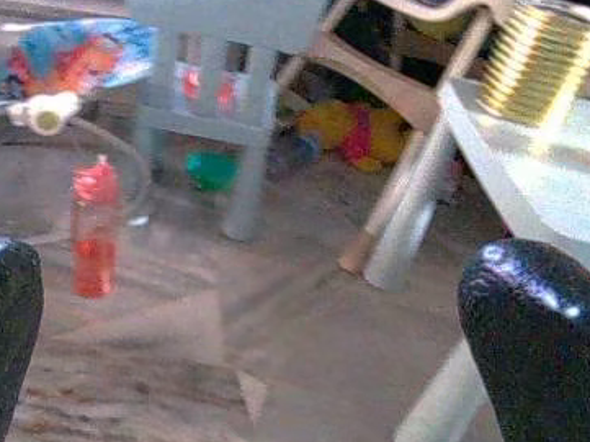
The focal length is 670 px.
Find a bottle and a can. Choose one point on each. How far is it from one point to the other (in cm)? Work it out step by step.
Bottle: at (95, 230), depth: about 116.7 cm
Can: at (540, 59), depth: about 102.0 cm
Gap in the image plane: about 75.2 cm
Depth gap = 116.7 - 102.0 = 14.7 cm
Total distance = sqrt(gap in the image plane^2 + depth gap^2) = sqrt(75.2^2 + 14.7^2) = 76.6 cm
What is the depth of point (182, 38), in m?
1.262
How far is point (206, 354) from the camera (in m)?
1.167
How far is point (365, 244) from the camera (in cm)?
140.3
